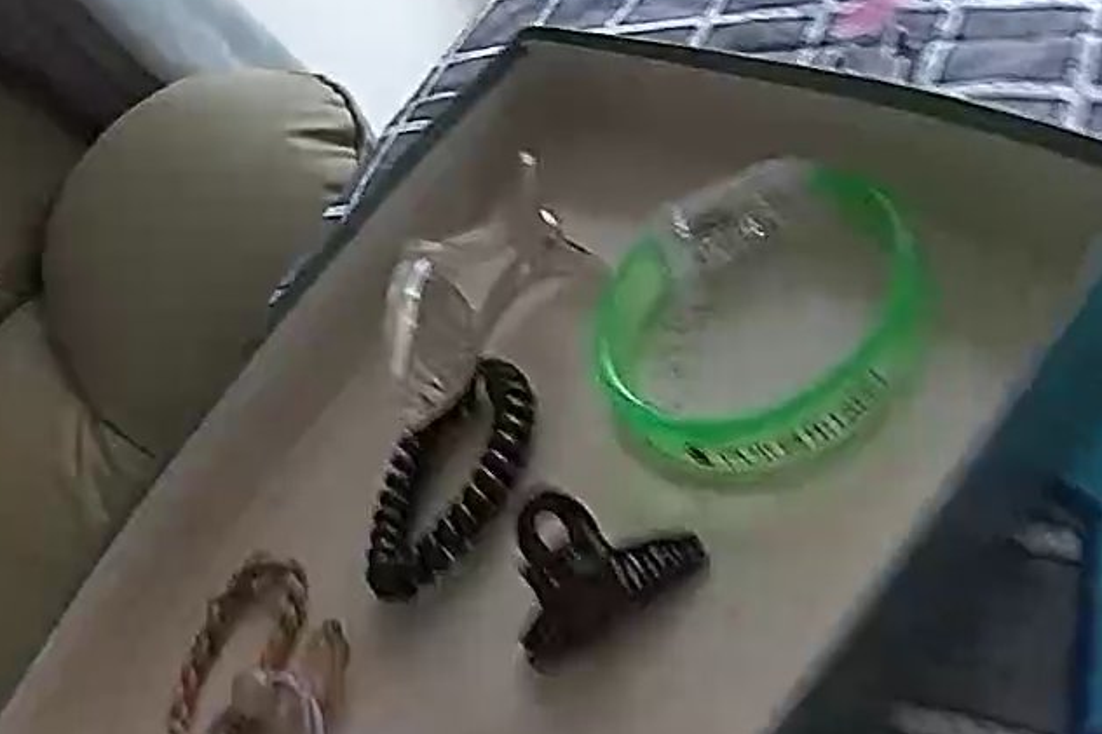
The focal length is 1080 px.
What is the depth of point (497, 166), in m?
0.315
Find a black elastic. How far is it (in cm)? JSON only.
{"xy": [408, 564], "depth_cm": 24.1}
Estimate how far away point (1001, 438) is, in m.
0.167
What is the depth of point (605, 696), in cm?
21.3
